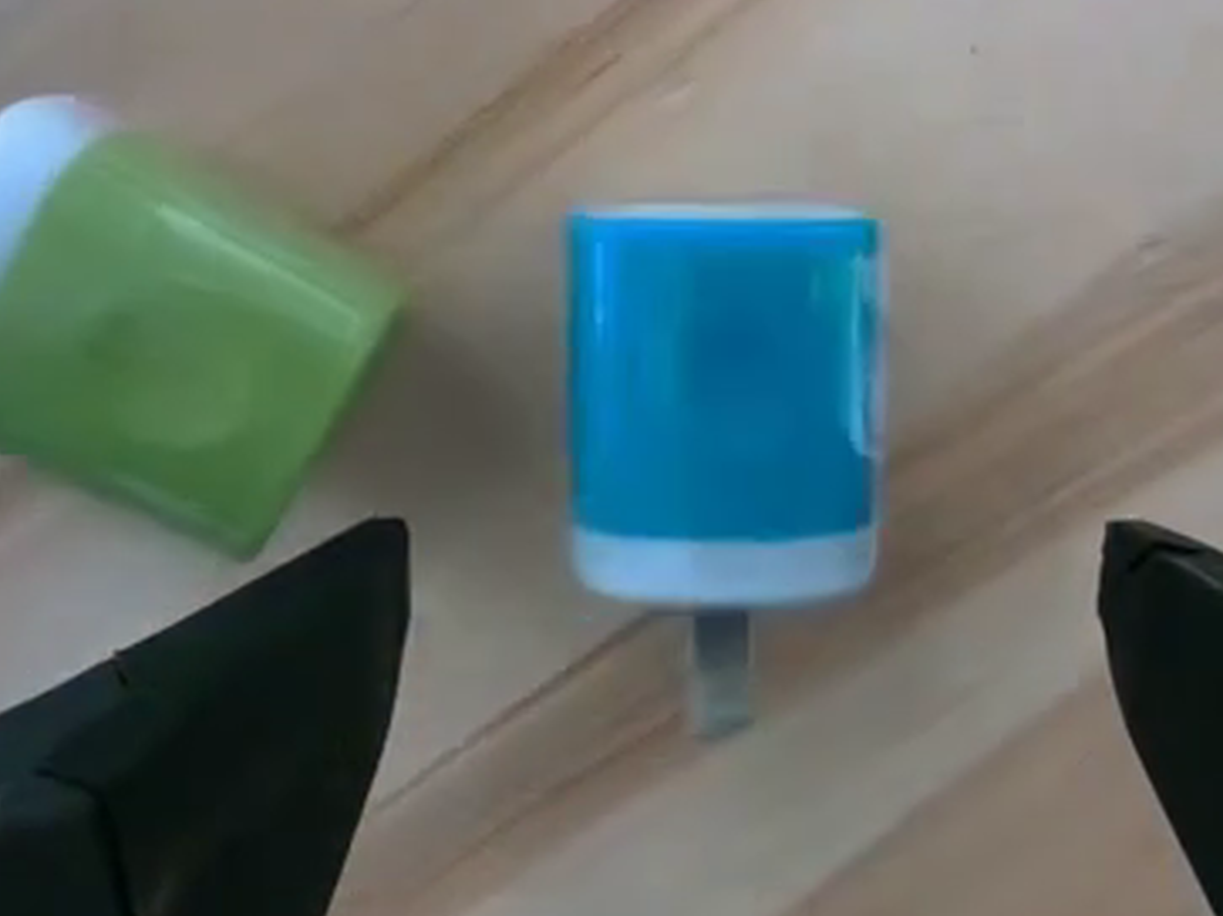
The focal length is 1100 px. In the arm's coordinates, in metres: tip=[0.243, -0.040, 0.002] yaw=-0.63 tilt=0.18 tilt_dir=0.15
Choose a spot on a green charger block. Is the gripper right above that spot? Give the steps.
Green charger block: at (122, 324)
Where the gripper would land: (757, 561)
Error right in the image ≈ -0.054 m
Error up in the image ≈ 0.029 m
Image right, in the arm's axes = (cos(yaw), sin(yaw)) = (cos(-0.63), sin(-0.63)) = (0.808, -0.589)
Image up, in the arm's axes = (-sin(yaw), cos(yaw)) = (0.589, 0.808)
Move = error right × image right + error up × image up = -0.054 × (0.808, -0.589) + 0.029 × (0.589, 0.808) = (-0.027, 0.055) m
New position = tip + move = (0.243, -0.040) + (-0.027, 0.055) = (0.216, 0.015) m
Length of the move = √((-0.027)² + 0.055²) = 0.061 m
Lined up (within 0.02 m)? 0.061 ≥ 0.02, so no
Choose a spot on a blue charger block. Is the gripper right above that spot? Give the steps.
Blue charger block: at (719, 402)
Where the gripper would land: (757, 561)
Error right in the image ≈ -0.006 m
Error up in the image ≈ 0.020 m
Image right, in the arm's axes = (cos(yaw), sin(yaw)) = (cos(-0.63), sin(-0.63)) = (0.808, -0.589)
Image up, in the arm's axes = (-sin(yaw), cos(yaw)) = (0.589, 0.808)
Move = error right × image right + error up × image up = -0.006 × (0.808, -0.589) + 0.020 × (0.589, 0.808) = (0.007, 0.020) m
New position = tip + move = (0.243, -0.040) + (0.007, 0.020) = (0.250, -0.020) m
Length of the move = √(0.007² + 0.020²) = 0.021 m
Lined up (within 0.02 m)? 0.021 ≥ 0.02, so no
